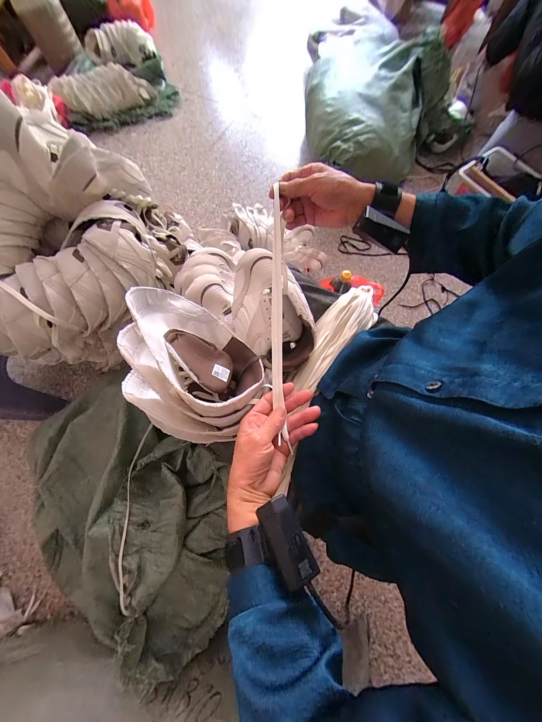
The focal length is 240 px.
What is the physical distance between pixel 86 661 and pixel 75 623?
0.11 metres

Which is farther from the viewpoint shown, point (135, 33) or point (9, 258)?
point (135, 33)

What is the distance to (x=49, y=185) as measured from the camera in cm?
41.0

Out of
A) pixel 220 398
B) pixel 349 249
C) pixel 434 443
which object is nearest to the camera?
pixel 434 443

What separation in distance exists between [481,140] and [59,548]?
88.30 inches

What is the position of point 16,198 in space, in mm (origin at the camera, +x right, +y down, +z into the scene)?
(-432, -276, 409)

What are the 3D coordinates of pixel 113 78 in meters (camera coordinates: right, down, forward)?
(-0.783, -1.404, 1.195)

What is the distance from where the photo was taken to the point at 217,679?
1.662 feet

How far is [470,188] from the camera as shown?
977 millimetres

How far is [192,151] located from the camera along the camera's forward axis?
1210 millimetres

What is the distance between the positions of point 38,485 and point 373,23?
237.0cm

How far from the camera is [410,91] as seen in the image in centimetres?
95.9

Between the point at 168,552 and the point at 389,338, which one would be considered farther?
the point at 168,552

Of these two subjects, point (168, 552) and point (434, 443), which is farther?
point (168, 552)

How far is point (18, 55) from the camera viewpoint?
1291 mm

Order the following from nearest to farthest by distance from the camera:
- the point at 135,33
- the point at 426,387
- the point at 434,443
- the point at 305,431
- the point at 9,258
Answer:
the point at 434,443 → the point at 426,387 → the point at 305,431 → the point at 9,258 → the point at 135,33

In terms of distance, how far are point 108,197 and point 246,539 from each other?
2.003 ft

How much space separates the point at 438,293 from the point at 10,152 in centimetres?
121.2

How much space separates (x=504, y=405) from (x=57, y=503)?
33.86 inches

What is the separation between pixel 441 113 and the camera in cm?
104.6

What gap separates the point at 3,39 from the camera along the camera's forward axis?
1239 mm

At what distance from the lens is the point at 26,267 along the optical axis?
0.42 metres

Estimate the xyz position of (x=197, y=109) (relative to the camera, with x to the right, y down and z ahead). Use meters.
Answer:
(-0.395, -1.359, 1.300)
